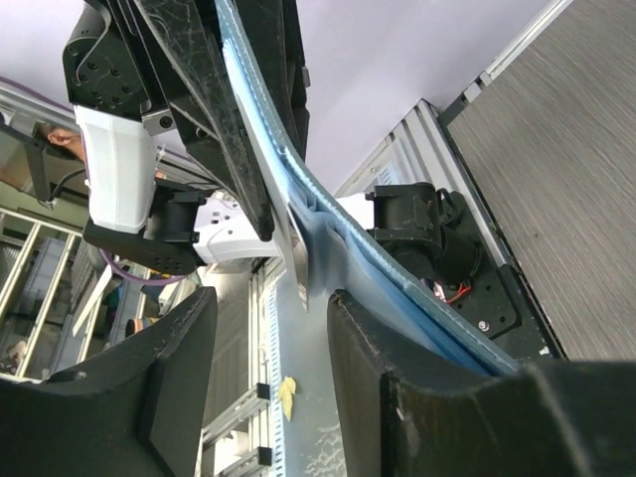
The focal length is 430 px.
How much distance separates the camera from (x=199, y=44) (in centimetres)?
13.5

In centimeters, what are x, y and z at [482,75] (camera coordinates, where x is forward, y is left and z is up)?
(64.1, -23.4, 23.5)

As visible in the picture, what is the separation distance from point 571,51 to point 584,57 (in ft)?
0.074

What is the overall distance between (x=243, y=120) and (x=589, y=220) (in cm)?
40.5

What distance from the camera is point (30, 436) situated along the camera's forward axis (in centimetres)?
4.0

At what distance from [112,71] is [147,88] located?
9.6 cm

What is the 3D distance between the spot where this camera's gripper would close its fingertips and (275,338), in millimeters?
724

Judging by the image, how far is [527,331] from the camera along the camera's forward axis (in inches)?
17.17

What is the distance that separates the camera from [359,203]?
1.478 feet

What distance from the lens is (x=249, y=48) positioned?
12.4 centimetres

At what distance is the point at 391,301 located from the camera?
4.23 inches

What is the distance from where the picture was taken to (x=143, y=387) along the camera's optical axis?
0.216ft

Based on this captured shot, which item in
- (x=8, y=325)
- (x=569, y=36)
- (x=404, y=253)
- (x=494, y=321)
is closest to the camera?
(x=404, y=253)

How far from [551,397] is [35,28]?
0.717 m

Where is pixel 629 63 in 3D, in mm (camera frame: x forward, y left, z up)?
(449, -303, 171)

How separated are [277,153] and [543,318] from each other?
427 mm

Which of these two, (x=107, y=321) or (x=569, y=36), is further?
(x=107, y=321)

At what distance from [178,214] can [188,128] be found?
1.009 feet

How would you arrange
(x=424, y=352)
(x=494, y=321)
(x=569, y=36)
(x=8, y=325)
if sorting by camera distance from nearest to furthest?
(x=424, y=352) < (x=494, y=321) < (x=569, y=36) < (x=8, y=325)

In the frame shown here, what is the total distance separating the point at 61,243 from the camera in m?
3.825

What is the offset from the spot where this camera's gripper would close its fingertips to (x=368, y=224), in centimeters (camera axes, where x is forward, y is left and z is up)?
(28.8, -6.6, 3.4)

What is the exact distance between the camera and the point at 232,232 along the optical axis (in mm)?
458

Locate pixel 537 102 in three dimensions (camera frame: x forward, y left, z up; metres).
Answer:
(0.523, -0.253, 0.158)

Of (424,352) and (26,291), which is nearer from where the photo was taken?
(424,352)

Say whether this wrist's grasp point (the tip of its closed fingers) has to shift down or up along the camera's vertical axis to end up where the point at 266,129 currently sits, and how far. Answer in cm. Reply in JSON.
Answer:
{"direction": "up", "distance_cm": 4.8}

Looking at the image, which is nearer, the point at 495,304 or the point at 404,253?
the point at 404,253

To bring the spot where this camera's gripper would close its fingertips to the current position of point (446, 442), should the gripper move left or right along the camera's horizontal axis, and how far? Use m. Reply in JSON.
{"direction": "right", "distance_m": 0.033}
